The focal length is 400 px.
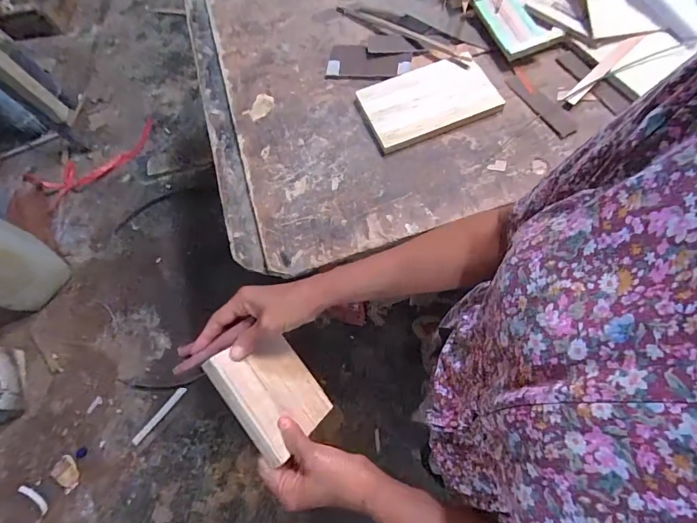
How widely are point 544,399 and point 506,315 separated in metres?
0.062

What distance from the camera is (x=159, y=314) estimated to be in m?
1.485

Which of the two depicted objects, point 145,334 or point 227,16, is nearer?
point 227,16

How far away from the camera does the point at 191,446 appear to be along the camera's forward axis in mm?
1291

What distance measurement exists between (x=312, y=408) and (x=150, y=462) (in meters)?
1.112

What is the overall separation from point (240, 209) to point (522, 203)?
0.497 m

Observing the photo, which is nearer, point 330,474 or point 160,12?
point 330,474

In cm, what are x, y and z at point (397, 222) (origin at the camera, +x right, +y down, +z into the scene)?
(8.3, -6.3, 64.2)

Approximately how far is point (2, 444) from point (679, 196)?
6.097ft

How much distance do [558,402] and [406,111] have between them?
603 mm

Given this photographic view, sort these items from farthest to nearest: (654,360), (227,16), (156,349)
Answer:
(156,349)
(227,16)
(654,360)

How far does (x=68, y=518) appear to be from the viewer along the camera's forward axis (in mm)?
1264

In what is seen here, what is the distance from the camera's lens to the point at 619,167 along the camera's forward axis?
227 millimetres

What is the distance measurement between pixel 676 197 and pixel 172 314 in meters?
1.541

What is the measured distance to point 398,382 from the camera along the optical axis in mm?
1271

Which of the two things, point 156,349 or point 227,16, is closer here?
point 227,16

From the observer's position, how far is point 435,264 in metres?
0.393

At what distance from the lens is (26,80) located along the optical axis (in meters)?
1.479

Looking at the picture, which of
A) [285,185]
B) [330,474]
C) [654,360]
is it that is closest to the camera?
[654,360]

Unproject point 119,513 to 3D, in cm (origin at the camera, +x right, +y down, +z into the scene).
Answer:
(-67.2, 74.7, 125.2)

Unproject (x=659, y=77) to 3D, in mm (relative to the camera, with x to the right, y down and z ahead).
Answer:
(562, -333, 669)

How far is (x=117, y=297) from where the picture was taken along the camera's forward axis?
1.531 m

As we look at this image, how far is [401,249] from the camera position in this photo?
0.406 meters
